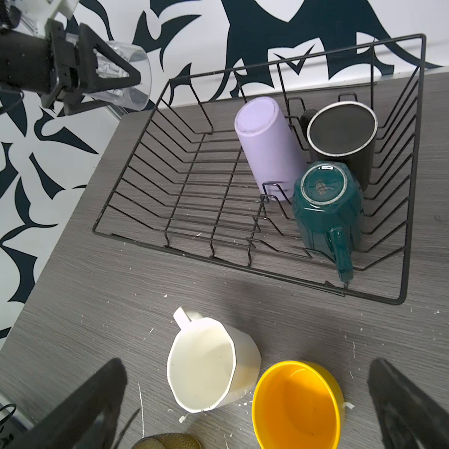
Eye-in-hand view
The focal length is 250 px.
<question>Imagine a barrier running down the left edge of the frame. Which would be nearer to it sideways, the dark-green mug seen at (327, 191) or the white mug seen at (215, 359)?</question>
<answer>The white mug</answer>
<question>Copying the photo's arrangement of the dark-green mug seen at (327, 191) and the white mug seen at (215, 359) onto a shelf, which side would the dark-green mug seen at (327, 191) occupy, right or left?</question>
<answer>Right</answer>
